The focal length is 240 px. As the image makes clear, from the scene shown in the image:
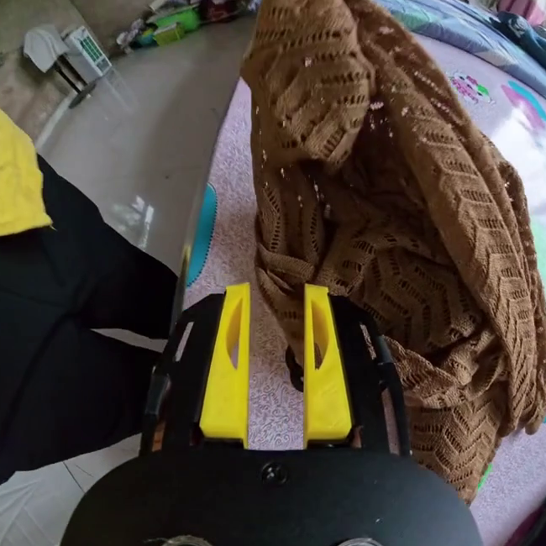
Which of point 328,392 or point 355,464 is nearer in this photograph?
point 355,464

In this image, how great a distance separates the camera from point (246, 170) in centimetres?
29.8

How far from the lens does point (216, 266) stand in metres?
0.271

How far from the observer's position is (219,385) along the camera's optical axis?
2.71 inches

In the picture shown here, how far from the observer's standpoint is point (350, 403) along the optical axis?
6.3 centimetres

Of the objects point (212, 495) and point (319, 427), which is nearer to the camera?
point (212, 495)

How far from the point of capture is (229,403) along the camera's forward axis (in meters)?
0.064

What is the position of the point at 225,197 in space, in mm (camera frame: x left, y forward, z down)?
(60, 291, -96)

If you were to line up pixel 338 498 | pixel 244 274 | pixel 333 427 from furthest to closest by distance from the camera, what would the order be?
pixel 244 274 > pixel 333 427 > pixel 338 498

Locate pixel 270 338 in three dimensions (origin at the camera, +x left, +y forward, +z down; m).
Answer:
(0.003, 0.248, 0.070)

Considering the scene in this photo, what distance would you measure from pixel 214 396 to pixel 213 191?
10.92 inches

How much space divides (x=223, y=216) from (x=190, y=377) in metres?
0.240

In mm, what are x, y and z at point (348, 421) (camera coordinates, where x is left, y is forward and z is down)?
(-22, 58, 42)

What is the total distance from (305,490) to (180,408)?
0.141 feet

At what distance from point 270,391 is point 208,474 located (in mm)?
210

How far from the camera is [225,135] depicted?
1.048 feet

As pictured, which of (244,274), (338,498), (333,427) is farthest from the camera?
(244,274)

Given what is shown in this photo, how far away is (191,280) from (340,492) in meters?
0.262

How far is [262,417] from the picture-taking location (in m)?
0.227

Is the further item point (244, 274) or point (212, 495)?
point (244, 274)

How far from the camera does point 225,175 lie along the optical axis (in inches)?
11.82

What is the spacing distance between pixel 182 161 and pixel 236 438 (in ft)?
4.762

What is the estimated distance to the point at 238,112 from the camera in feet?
1.080
